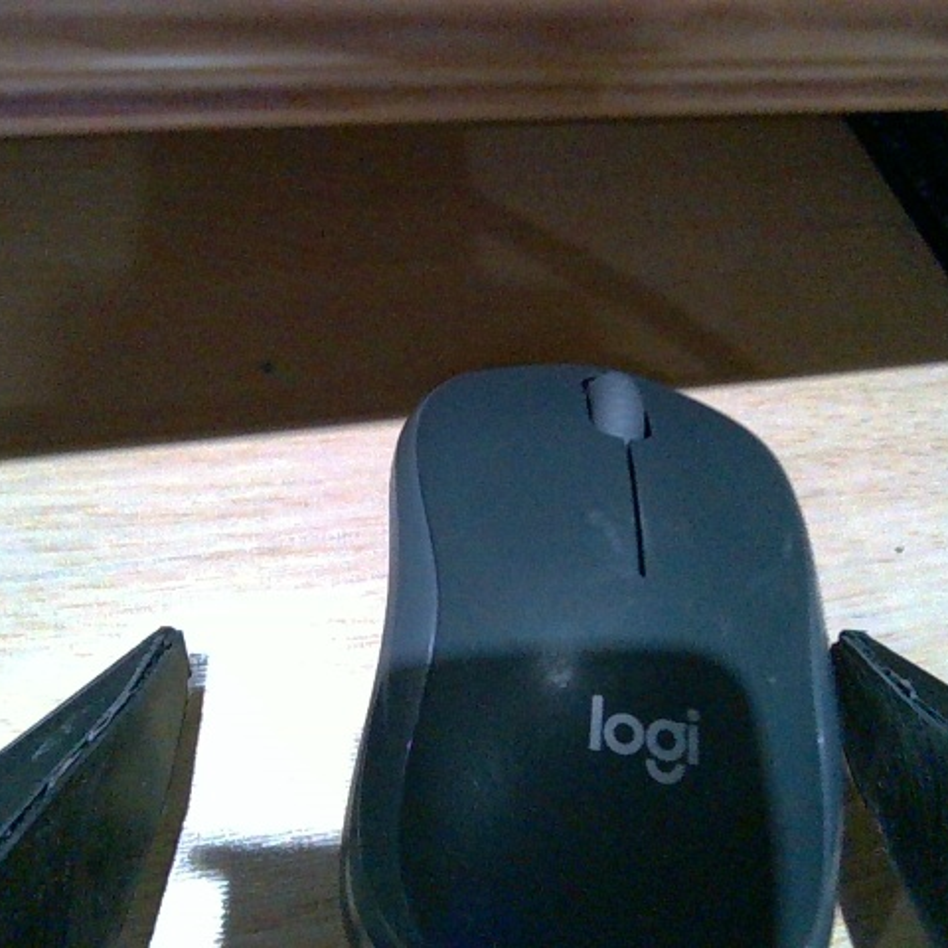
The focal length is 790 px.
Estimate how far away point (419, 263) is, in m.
0.149
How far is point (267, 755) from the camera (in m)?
0.104
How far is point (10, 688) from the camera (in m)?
0.104
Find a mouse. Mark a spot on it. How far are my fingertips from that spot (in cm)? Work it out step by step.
Where the fingertips would meet: at (498, 660), depth ≈ 10.0 cm
Mouse: at (595, 674), depth ≈ 8.8 cm
Forward = object depth - fingertip depth = 8.8 - 10.0 = -1.2 cm
Right of the fingertips ≈ 1.0 cm
Down from the fingertips ≈ -0.1 cm
Straight-line distance = sqrt(forward^2 + right^2 + down^2) = sqrt((-1.2)^2 + 1.0^2 + (-0.1)^2) = 1.6 cm
